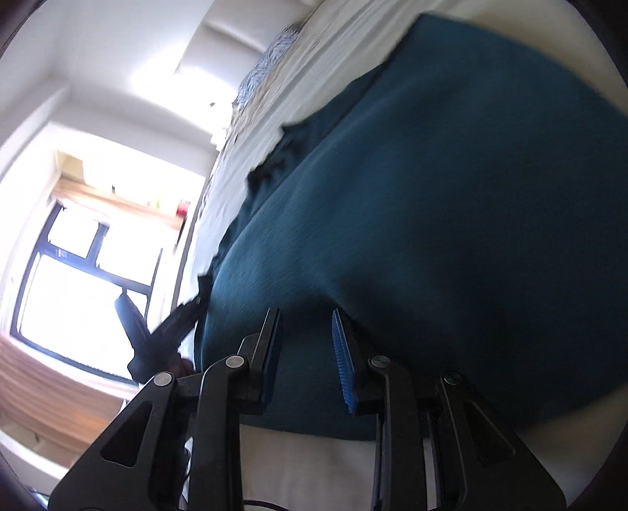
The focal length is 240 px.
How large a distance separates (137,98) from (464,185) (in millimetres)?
2704

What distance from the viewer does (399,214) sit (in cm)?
11.5

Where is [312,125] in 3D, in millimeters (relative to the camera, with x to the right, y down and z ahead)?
(6, -141, 239)

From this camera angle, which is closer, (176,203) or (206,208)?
(206,208)

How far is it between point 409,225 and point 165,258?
2.94 meters

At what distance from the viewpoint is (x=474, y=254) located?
8.2 cm

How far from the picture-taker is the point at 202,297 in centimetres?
34.5

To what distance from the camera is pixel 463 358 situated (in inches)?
3.11

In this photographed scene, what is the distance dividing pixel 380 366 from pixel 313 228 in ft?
0.37

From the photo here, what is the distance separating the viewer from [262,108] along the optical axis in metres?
0.71

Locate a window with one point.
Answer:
[79, 275]

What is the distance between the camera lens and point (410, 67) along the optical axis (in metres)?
0.14

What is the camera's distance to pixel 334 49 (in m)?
0.32

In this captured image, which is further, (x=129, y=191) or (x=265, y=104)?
(x=129, y=191)

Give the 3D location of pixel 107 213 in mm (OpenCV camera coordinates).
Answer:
(-2242, -461, 2039)

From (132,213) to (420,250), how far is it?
113.21 inches

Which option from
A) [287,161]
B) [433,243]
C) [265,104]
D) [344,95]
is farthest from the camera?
[265,104]

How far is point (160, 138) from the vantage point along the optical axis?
187.8cm
